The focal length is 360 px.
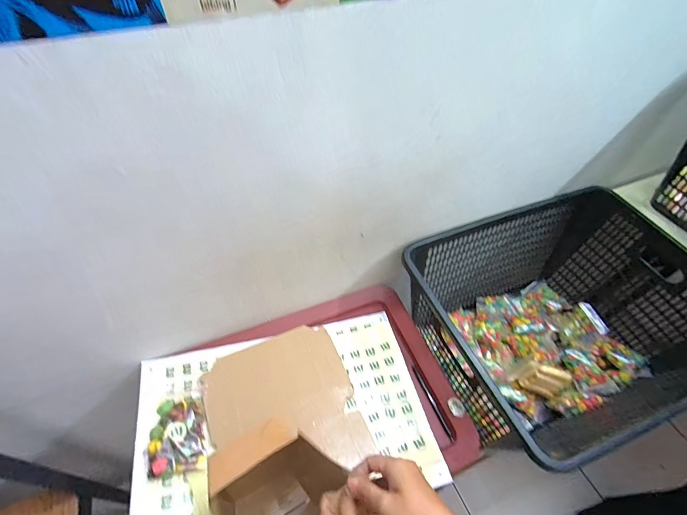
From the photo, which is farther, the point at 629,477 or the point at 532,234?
the point at 629,477

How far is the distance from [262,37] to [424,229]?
44.8 cm

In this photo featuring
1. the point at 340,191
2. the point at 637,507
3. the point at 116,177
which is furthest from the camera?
the point at 637,507

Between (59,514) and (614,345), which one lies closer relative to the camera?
(59,514)

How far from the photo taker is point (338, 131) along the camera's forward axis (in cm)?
47.2

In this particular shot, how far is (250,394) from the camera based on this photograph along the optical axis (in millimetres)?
661

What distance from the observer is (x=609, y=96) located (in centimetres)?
64.6

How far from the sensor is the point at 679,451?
48.06 inches

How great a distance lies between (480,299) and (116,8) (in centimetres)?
92.5

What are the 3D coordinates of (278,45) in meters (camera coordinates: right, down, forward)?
(-0.065, -0.213, 0.358)

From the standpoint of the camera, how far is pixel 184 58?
1.096ft

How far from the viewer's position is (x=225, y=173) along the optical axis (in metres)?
0.44

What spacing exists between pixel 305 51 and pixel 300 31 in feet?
0.06

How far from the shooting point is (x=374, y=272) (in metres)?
0.74

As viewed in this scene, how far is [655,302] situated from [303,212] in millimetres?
829

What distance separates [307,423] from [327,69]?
1.814 ft

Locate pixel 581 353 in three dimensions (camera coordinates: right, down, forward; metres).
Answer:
(0.557, 0.225, 0.835)

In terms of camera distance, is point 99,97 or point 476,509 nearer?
point 99,97

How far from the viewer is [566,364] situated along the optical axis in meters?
0.84

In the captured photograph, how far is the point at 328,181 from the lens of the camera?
1.717ft

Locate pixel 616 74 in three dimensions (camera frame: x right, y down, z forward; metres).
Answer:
(0.469, -0.315, 0.614)

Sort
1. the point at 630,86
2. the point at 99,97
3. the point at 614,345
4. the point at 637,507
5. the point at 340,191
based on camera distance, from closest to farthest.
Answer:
1. the point at 99,97
2. the point at 340,191
3. the point at 630,86
4. the point at 614,345
5. the point at 637,507

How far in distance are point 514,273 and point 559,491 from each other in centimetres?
70.9
